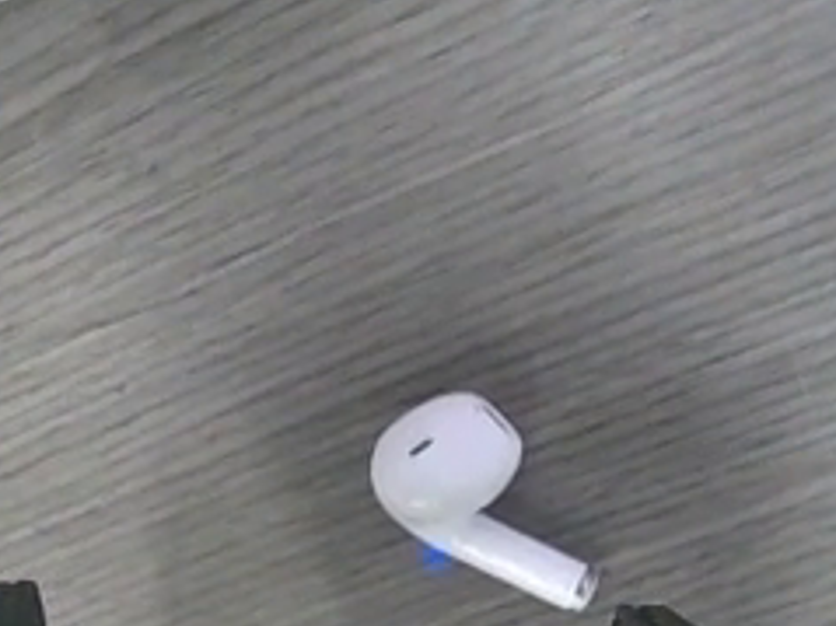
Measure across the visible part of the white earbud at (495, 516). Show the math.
Real size ≈ 3.2 cm
Endpoints: (398, 419), (581, 602)
Size in pixels = √((581 - 398)² + (602 - 419)²) = 259 px
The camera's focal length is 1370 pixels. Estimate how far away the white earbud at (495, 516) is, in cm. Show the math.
Distance = focal length × real size / size in pixels = 1370 × 3.2 / 259 = 16.9 cm
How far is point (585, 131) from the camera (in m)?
0.164
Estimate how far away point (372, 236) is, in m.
0.173
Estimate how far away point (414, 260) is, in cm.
17.2
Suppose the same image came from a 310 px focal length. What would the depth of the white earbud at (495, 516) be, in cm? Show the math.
Distance = focal length × real size / size in pixels = 310 × 3.2 / 259 = 3.8 cm
